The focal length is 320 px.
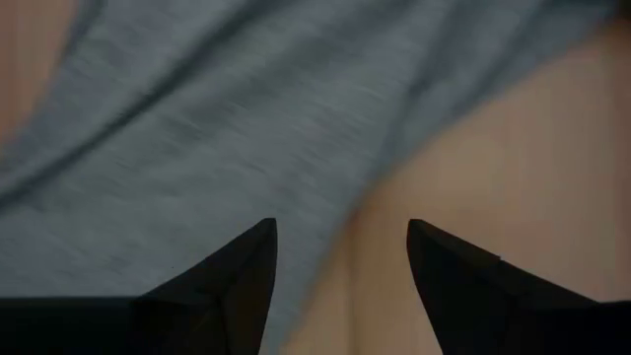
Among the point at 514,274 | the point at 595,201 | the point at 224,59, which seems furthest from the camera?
the point at 224,59

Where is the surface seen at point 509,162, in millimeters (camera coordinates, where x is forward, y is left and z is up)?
(156, -94, 9)

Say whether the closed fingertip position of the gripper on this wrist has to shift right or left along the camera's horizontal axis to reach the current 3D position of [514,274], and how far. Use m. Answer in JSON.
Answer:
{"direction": "right", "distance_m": 0.032}

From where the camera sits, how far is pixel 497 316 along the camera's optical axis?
0.205 feet

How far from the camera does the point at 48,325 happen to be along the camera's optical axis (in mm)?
35

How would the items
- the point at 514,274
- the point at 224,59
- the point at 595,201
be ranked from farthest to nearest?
the point at 224,59 > the point at 595,201 > the point at 514,274

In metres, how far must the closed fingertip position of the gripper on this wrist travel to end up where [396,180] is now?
0.07

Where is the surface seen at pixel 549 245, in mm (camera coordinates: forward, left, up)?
(151, -111, -31)

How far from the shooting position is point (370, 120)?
0.17 metres

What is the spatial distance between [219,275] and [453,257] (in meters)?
0.06

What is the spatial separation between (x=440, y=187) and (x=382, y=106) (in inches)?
2.01

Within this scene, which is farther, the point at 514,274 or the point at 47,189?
the point at 47,189

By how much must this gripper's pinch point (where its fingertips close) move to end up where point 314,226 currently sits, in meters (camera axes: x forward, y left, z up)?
(0.061, 0.012, -0.006)

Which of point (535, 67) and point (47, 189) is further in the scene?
point (47, 189)

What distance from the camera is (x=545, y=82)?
0.15 metres

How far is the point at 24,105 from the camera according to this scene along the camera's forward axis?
0.21 m

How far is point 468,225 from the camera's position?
0.16 metres

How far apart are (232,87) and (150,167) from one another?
0.07 meters

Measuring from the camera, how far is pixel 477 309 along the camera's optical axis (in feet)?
0.23

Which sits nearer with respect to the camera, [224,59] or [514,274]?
[514,274]

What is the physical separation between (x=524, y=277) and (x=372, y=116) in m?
0.12

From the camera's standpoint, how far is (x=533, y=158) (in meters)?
0.15

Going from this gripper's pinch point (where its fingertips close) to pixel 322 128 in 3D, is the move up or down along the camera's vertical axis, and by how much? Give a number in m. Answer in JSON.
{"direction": "up", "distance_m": 0.047}

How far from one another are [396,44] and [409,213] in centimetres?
8.9

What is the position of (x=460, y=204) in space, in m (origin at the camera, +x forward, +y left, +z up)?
(0.159, -0.071, -0.012)

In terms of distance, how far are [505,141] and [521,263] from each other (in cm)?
6.0

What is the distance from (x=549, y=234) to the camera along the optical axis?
0.15 m
